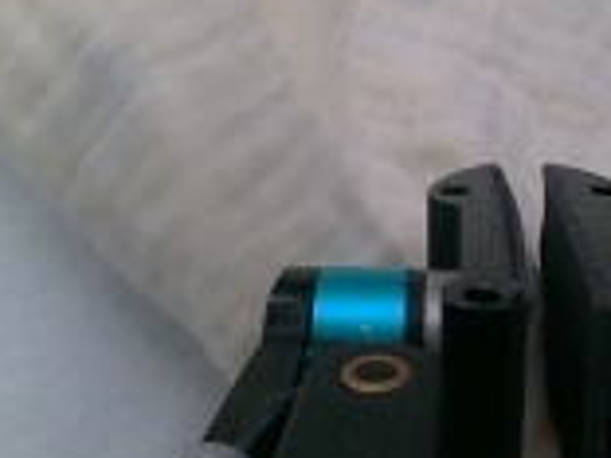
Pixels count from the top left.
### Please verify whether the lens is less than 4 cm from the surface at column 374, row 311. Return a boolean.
false

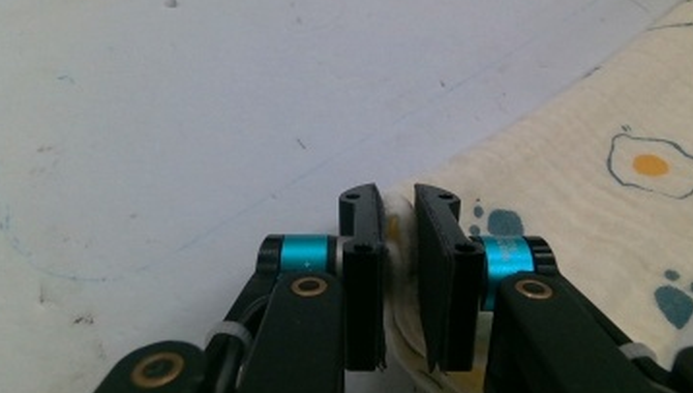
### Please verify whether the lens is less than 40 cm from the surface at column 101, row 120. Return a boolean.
true

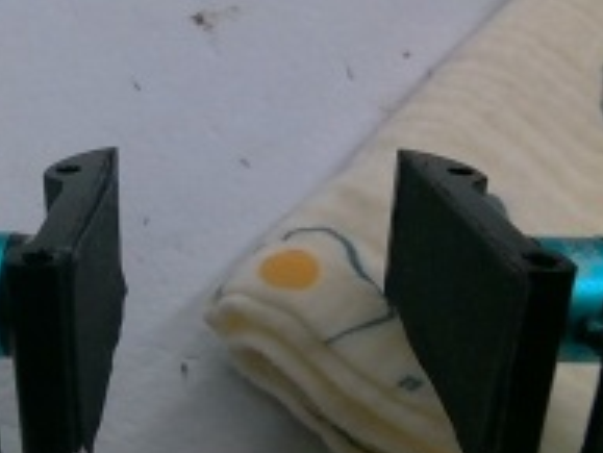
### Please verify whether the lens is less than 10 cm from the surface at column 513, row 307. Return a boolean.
true

